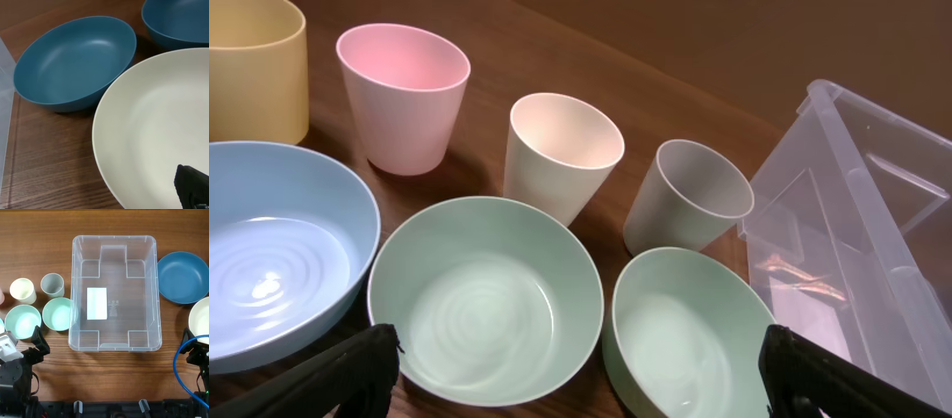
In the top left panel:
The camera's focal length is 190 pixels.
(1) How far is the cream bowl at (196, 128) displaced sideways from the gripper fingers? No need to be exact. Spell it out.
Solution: twelve centimetres right
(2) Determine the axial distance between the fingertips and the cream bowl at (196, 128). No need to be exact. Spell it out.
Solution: eleven centimetres
